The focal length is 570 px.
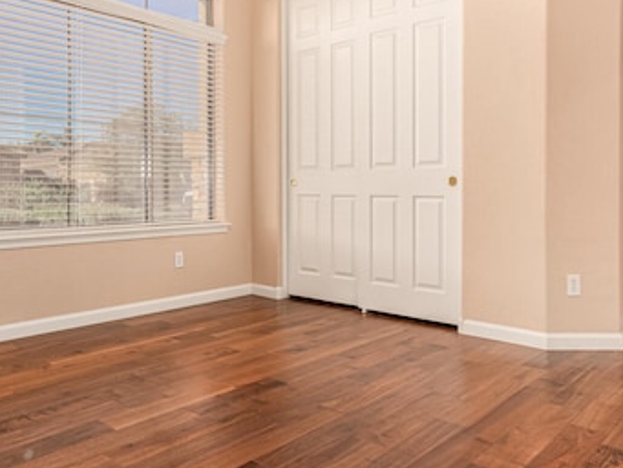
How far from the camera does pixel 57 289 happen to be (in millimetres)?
3599

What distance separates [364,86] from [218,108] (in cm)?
124

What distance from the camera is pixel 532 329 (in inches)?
139

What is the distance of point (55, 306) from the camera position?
3597 millimetres

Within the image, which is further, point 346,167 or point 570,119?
point 346,167

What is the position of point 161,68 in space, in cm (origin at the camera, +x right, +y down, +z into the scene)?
(-115, -126, 418)

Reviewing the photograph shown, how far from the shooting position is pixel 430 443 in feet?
7.20

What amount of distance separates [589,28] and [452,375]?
2111mm

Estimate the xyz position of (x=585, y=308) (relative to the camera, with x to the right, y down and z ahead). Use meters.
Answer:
(1.54, 0.40, 3.52)

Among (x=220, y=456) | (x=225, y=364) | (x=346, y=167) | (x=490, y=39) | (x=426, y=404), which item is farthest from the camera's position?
(x=346, y=167)

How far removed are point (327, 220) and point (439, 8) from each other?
68.6 inches

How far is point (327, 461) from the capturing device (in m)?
2.02

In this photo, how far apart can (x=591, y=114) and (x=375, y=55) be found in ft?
4.79

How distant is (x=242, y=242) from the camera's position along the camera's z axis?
4.93 m

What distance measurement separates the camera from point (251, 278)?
199 inches

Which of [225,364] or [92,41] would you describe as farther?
[92,41]

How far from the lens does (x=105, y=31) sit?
3769 mm

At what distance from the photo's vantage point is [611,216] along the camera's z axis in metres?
3.46

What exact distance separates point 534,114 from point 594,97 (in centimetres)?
33

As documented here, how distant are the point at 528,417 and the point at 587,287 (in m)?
1.34

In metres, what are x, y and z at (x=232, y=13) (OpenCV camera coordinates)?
(-0.67, -1.87, 4.69)

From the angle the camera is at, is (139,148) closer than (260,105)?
Yes

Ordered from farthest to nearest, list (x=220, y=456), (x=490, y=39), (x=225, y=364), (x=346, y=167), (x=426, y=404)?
(x=346, y=167) → (x=490, y=39) → (x=225, y=364) → (x=426, y=404) → (x=220, y=456)
